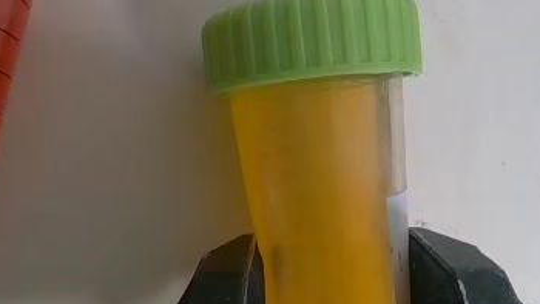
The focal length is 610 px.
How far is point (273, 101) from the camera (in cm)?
8.8
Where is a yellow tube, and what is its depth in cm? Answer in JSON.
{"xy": [312, 136], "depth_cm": 8.7}
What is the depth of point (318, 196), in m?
0.088
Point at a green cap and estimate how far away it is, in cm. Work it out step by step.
Pixel: (318, 34)
Opposite edges: (205, 47), (418, 27)
Apparent size = √((418 − 205)² + (47 − 27)²) = 214 px
True size ≈ 3.2 cm
Depth = focal length × true size / apparent size = 610 × 3.2 / 214 = 9.1 cm
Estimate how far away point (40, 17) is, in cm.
9.6
